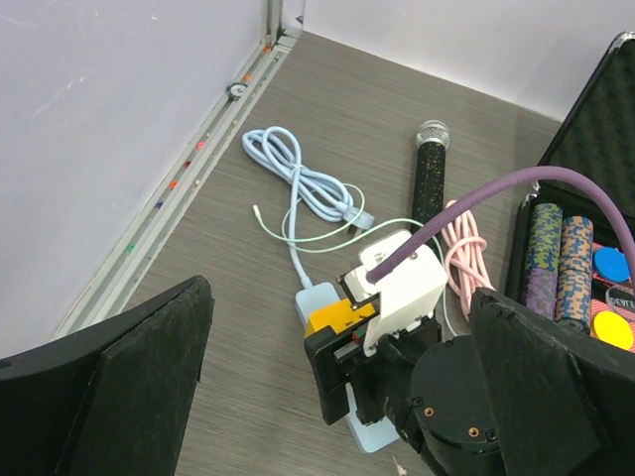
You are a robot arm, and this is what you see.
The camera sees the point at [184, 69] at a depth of 0.556 m.
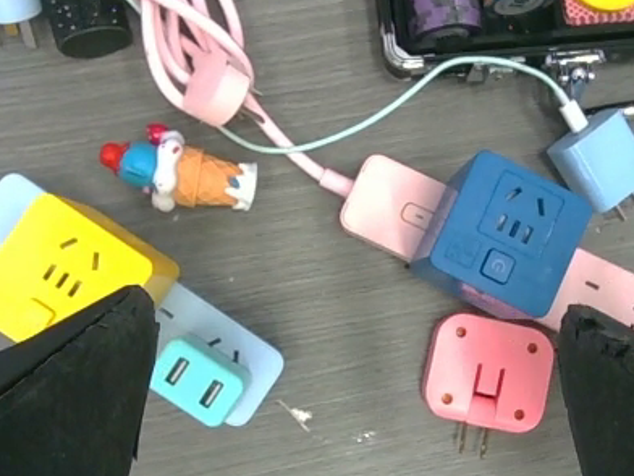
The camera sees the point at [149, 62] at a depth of 0.368 m.
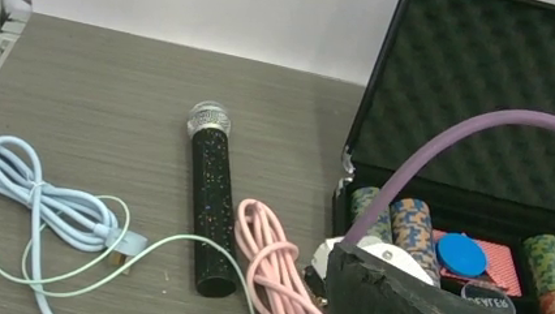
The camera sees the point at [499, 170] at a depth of 0.651 m.
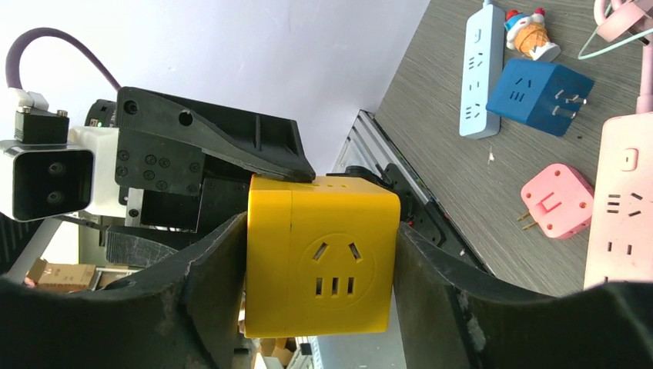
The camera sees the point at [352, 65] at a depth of 0.715 m.
